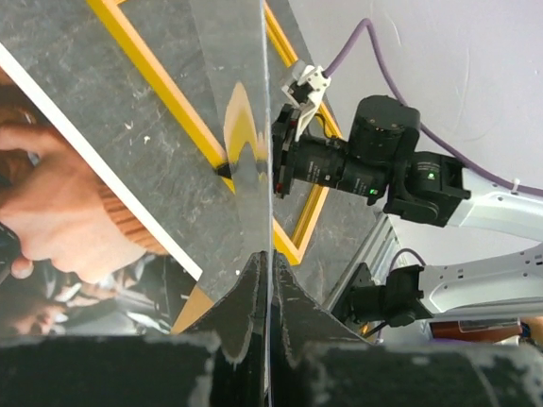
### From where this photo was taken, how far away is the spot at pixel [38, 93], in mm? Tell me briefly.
The camera is separated from the spot at pixel [38, 93] by 374 mm.

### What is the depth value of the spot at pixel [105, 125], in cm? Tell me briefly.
Along the camera's viewing axis, the spot at pixel [105, 125] is 43.0 cm out.

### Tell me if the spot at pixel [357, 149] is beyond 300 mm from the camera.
yes

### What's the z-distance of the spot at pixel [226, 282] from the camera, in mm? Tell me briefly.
The spot at pixel [226, 282] lies at roughly 518 mm from the camera.

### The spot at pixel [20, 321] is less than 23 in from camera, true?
yes

